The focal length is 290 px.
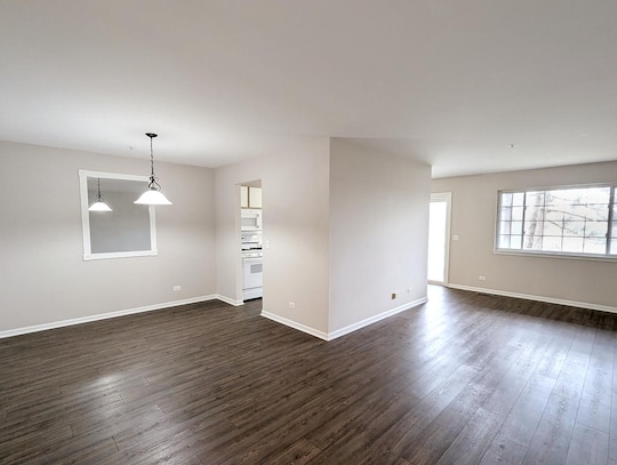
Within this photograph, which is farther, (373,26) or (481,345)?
(481,345)

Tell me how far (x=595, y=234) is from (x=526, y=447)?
17.2 feet

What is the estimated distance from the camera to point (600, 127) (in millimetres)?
3356

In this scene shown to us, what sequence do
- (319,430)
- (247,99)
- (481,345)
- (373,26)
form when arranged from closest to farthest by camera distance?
(373,26) → (319,430) → (247,99) → (481,345)

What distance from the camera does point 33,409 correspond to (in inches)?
99.4

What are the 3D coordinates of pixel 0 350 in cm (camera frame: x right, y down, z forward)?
(-393, 151, 370)

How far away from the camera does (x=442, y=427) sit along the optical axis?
223 cm

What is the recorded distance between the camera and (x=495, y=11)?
154 cm

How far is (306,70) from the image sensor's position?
7.12 ft

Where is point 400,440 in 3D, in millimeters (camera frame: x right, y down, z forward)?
(689, 1559, 2099)

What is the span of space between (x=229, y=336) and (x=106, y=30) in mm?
3559

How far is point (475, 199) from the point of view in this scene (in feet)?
21.9

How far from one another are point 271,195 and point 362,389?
3087 mm

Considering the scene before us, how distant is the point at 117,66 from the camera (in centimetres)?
216

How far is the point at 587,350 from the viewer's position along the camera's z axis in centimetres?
360

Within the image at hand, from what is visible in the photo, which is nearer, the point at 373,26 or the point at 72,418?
the point at 373,26

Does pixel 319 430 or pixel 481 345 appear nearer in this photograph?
pixel 319 430

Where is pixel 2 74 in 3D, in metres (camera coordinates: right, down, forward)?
(-2.37, -1.22, 2.30)

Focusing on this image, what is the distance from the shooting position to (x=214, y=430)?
2226mm

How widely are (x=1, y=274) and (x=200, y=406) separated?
3.79m

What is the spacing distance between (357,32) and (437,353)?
3.48 m

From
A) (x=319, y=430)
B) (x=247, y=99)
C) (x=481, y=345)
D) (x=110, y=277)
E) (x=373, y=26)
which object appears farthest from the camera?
(x=110, y=277)

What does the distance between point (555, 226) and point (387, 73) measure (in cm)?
578
